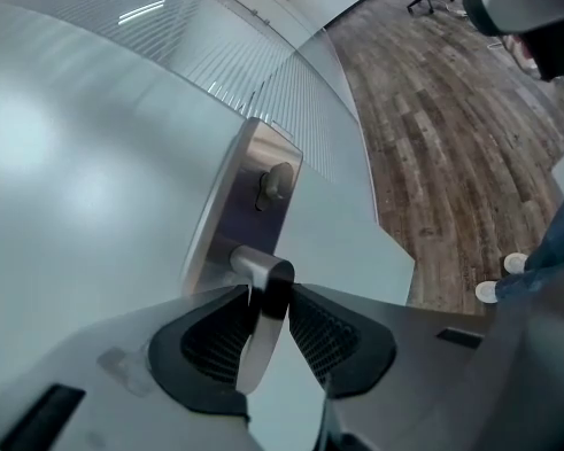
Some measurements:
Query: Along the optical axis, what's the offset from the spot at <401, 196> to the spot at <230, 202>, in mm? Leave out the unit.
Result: -789
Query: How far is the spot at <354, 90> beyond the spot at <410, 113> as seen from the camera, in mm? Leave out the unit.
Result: 450
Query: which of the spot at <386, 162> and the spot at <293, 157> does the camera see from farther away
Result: spot at <386, 162>
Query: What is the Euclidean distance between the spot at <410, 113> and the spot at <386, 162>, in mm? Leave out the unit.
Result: 451
